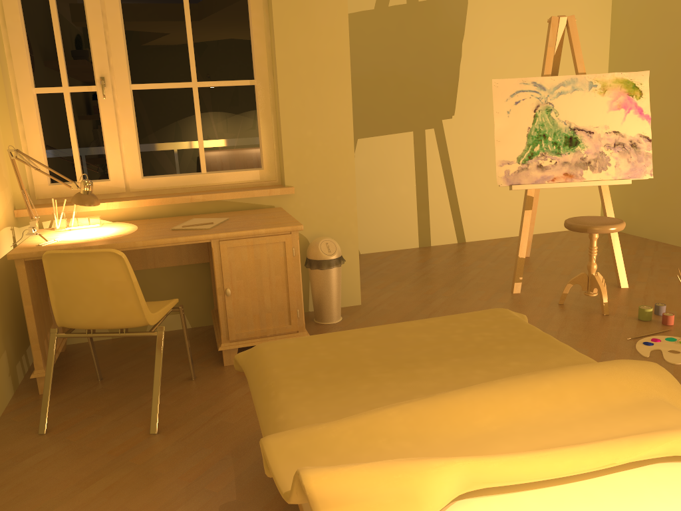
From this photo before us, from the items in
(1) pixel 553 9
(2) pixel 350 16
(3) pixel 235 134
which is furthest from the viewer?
(1) pixel 553 9

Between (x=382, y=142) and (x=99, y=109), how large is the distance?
8.35 feet

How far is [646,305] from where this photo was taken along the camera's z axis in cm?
371

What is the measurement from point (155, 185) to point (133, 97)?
1.74 ft

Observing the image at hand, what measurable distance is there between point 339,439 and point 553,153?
3.07m

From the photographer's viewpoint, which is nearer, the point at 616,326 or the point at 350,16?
the point at 616,326

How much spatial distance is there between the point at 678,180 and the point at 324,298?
3417 mm

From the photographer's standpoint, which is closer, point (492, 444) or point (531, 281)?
point (492, 444)

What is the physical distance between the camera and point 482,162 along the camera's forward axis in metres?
5.55

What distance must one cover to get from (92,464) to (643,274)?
387cm

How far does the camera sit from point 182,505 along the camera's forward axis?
2.01m

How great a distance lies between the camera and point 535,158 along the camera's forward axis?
3.97 metres

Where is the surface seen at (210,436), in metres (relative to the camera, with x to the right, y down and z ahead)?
(-0.54, 0.75, 2.44)

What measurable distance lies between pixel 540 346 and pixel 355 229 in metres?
1.94

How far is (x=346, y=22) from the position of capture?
3580 millimetres

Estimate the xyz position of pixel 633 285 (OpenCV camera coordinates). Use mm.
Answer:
(2047, 207, 4120)

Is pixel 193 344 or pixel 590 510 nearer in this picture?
pixel 590 510

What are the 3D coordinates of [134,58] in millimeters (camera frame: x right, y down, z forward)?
(-1205, -1155, 3454)

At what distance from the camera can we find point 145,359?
327 cm

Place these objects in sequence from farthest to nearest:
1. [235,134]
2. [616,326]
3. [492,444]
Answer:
[235,134], [616,326], [492,444]

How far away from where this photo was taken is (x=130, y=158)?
3539 millimetres

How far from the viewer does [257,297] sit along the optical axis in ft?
10.1

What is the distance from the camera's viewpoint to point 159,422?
257 cm
